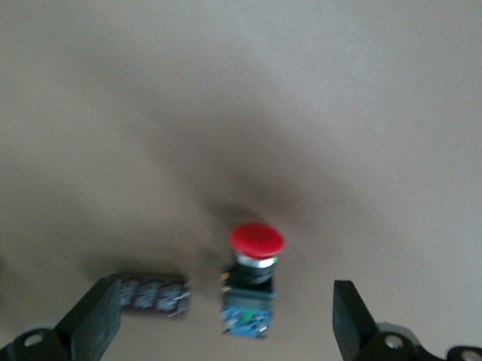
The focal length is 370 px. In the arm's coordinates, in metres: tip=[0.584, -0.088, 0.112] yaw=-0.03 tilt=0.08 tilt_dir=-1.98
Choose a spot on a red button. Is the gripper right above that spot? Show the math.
Red button: pixel (253, 274)
Where the gripper would land: (242, 207)
Error right in the picture ~ 0.008 m
Error up in the picture ~ -0.042 m
Picture right, in the arm's axes = (cos(yaw), sin(yaw)) = (cos(-0.03), sin(-0.03)) = (1.000, -0.030)
Picture up, in the arm's axes = (-sin(yaw), cos(yaw)) = (0.030, 1.000)
Move = error right * picture right + error up * picture up = 0.008 * (1.000, -0.030) + (-0.042) * (0.030, 1.000) = (0.007, -0.042) m
New position = tip + move = (0.584, -0.088) + (0.007, -0.042) = (0.591, -0.130) m
Distance to move = sqrt(0.007**2 + (-0.042)**2) = 0.043 m
Lined up (within 0.02 m)? 0.043 >= 0.02, so no
